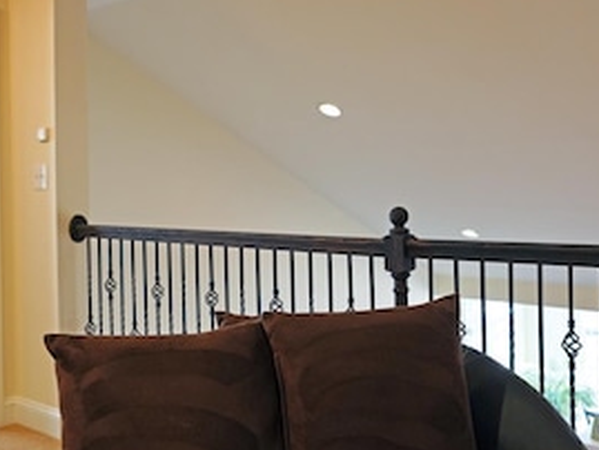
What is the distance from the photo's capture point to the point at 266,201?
6536mm

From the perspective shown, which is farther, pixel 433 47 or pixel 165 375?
pixel 433 47

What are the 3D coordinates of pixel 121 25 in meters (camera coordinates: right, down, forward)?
(-1.23, -1.43, 5.13)

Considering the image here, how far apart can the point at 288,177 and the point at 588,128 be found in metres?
3.10

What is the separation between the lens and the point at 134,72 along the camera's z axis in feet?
18.2

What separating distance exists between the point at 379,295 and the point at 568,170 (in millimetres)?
3108

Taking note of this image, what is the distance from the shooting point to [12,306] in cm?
373

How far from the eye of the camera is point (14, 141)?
3681mm

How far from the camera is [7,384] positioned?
12.4 feet

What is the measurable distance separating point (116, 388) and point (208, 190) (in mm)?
4575

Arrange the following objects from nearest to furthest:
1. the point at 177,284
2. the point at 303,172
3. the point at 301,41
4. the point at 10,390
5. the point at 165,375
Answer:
the point at 165,375 < the point at 10,390 < the point at 301,41 < the point at 177,284 < the point at 303,172

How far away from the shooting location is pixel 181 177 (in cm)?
583

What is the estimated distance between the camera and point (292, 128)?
588 cm

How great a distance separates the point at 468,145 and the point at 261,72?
5.32ft

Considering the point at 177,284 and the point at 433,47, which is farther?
the point at 177,284

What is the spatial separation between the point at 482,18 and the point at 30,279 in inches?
106

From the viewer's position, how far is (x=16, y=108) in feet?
12.0

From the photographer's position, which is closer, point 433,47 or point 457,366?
point 457,366

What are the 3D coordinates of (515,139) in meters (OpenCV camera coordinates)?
(1.55, -0.61, 4.81)

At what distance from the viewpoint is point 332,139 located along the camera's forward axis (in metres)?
5.82

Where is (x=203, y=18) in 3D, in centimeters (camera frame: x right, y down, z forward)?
(-61, -138, 471)

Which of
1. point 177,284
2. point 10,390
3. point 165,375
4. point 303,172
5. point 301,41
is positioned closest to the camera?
point 165,375

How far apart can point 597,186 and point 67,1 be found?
3750 mm
